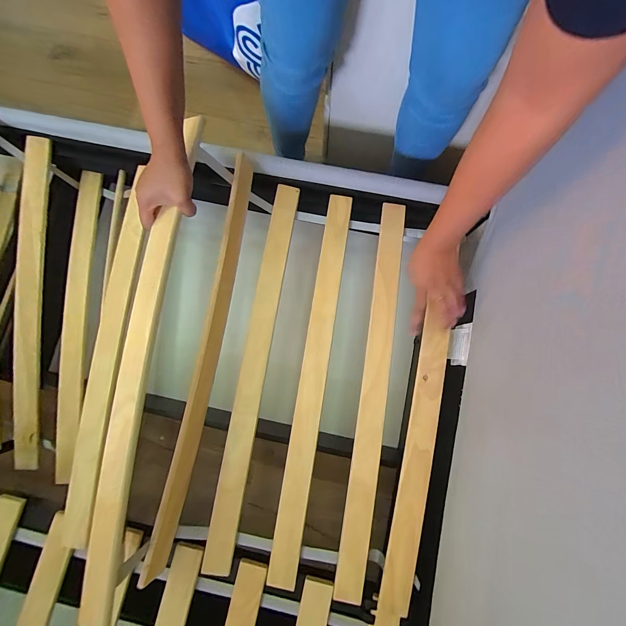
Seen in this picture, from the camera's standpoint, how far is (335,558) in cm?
52.6

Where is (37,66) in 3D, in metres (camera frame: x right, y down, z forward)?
(-0.909, -0.812, 0.983)

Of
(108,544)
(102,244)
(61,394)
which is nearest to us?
(108,544)

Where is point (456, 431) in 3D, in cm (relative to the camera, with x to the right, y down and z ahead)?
(25.1, 20.7, 52.0)

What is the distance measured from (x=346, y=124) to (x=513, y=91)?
53.8cm

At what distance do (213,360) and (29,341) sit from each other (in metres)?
0.447

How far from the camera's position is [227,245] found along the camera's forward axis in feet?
1.798

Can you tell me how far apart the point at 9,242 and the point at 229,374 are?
1.928ft

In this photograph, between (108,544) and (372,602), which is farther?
(372,602)

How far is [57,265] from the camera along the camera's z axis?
27.31 inches

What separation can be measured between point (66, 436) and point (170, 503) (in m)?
0.348

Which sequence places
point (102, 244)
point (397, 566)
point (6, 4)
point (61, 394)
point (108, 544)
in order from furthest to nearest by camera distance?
point (6, 4)
point (102, 244)
point (61, 394)
point (397, 566)
point (108, 544)

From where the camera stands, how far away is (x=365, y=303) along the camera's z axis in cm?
84.8

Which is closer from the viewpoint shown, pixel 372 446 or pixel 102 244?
pixel 372 446

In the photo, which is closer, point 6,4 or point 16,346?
point 16,346

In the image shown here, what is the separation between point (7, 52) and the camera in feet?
3.110

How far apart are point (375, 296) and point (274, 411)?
44.1 cm

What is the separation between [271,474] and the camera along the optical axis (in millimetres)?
792

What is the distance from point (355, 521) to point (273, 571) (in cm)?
16.0

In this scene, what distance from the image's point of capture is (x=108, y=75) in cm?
108.3

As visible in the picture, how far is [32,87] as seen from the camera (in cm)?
96.2

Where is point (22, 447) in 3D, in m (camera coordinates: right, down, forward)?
(-0.618, 0.286, 0.634)

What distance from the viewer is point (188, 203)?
45.3cm
